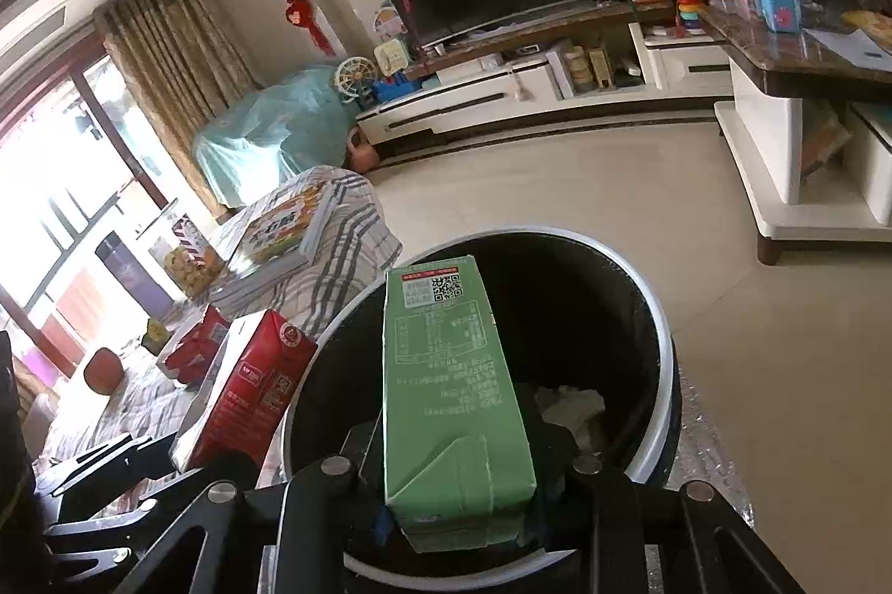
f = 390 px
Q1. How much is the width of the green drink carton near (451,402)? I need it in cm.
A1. 3.2

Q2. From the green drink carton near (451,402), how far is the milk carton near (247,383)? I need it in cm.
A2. 10.6

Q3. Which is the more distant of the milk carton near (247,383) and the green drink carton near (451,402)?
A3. milk carton

